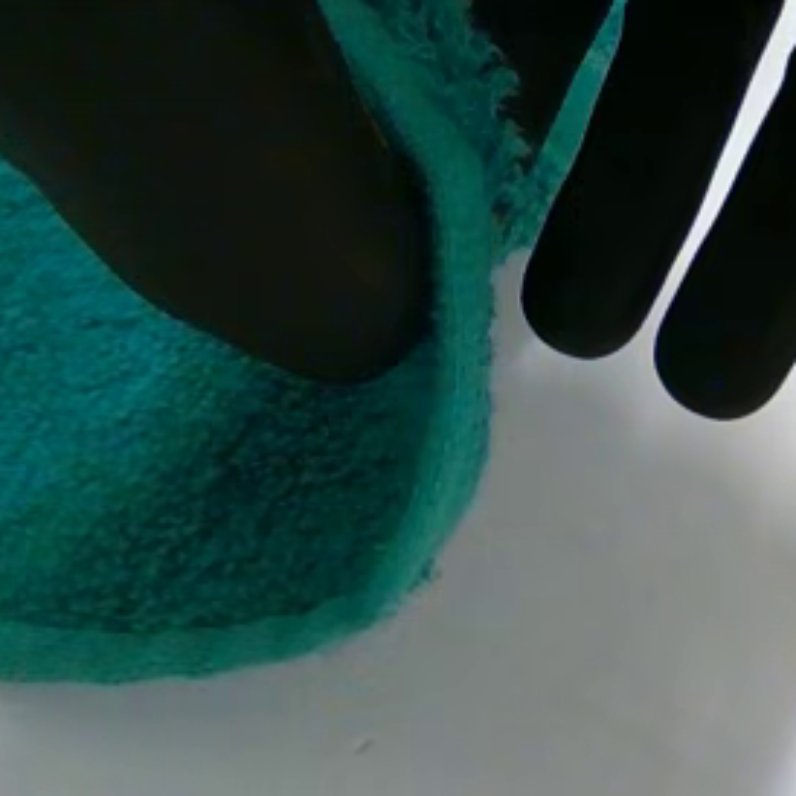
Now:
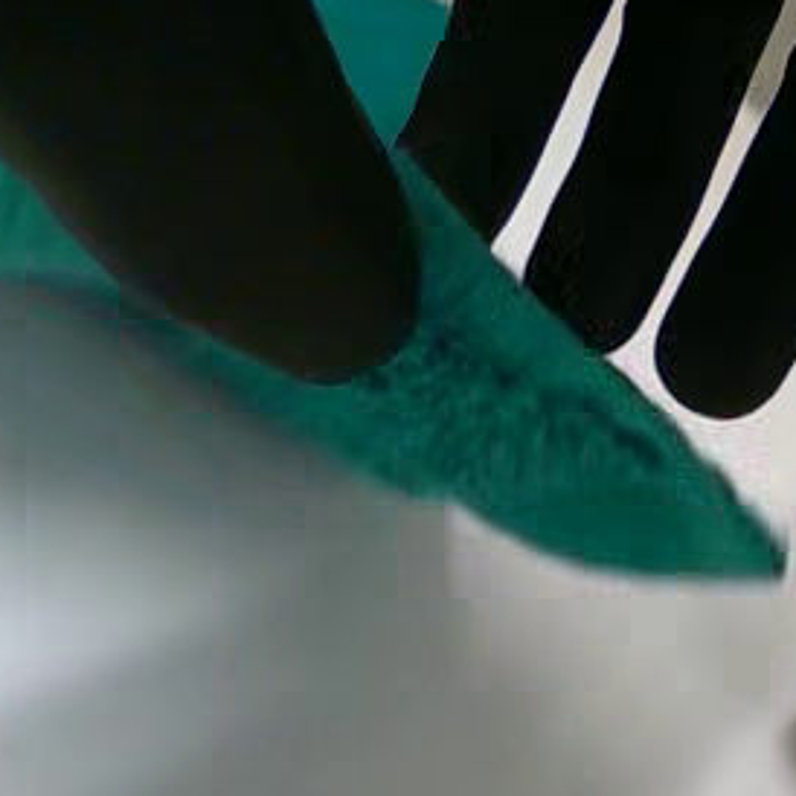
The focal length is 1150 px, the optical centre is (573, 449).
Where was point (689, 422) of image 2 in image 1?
hidden
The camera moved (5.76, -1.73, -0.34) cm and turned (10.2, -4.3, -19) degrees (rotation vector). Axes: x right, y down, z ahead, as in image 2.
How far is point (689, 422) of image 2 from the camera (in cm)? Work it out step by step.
In image 1: hidden, so can't triangulate
Depth: about 33.8 cm
